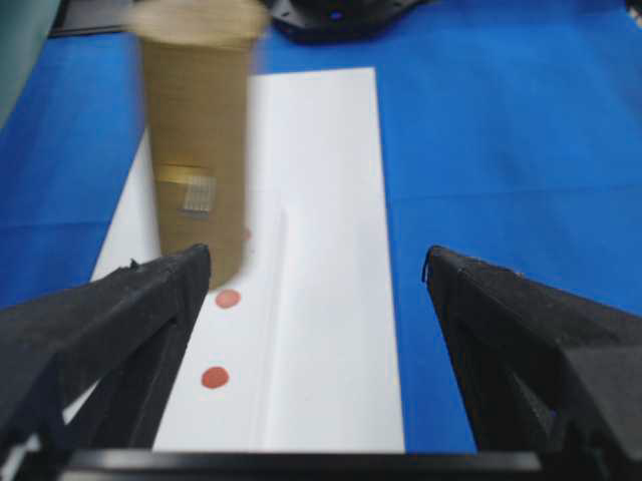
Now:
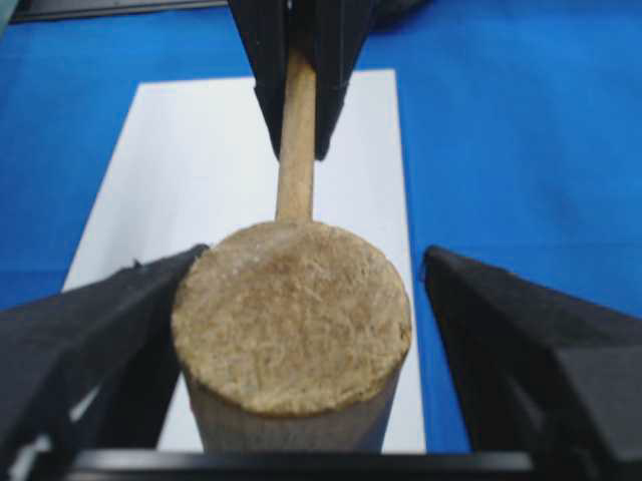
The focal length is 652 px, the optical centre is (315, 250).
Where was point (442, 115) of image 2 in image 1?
[413, 101]
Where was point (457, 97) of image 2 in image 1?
[425, 88]
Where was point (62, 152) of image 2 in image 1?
[98, 138]
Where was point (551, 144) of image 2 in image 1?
[501, 120]
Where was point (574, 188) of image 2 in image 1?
[518, 152]
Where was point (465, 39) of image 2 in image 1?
[433, 44]
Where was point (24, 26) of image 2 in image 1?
[59, 43]
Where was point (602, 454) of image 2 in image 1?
on the gripper
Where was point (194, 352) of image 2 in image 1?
moved
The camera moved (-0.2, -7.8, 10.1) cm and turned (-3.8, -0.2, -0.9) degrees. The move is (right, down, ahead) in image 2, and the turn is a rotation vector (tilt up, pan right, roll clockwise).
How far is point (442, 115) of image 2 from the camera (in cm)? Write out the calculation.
Match in image 1: (413, 101)
Lens distortion: small
With the camera's turn undone = (413, 101) rotated by (3.8, 0.2, 0.9) degrees = (420, 56)
Parallax in y = 56 − 115 = -59 px
Pixels from centre = 56 − 250 = -194 px
Depth = (focal length × move down − pixels from centre × move ahead) / parallax = (652 × (-7.8) − (-194) × 10.1) / (-59) = (-5085.6 − (-1959.4)) / (-59) = -3126.2 / (-59) = 53.0 cm
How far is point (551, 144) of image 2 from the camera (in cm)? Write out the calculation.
Match in image 1: (501, 120)
Lens distortion: small
With the camera's turn undone = (501, 120) rotated by (3.8, 0.2, 0.9) degrees = (509, 77)
Parallax in y = 77 − 144 = -67 px
Pixels from centre = 77 − 250 = -173 px
Depth = (focal length × move down − pixels from centre × move ahead) / parallax = (652 × (-7.8) − (-173) × 10.1) / (-67) = (-5085.6 − (-1747.3)) / (-67) = -3338.3 / (-67) = 49.8 cm
